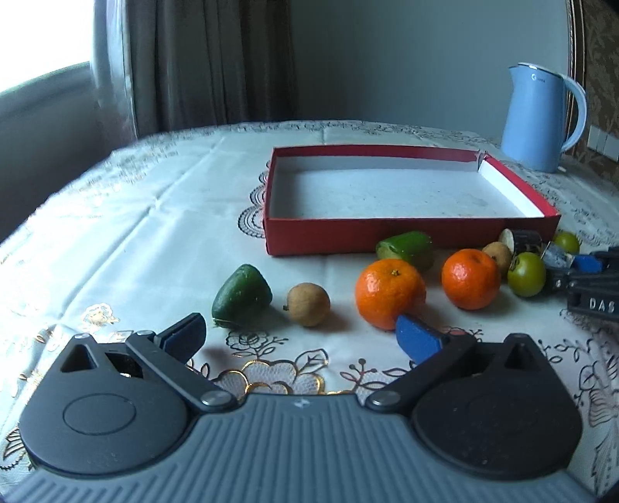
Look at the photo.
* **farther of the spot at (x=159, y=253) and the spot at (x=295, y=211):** the spot at (x=295, y=211)
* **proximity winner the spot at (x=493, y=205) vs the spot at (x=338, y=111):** the spot at (x=493, y=205)
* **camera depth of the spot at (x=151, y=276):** 206 mm
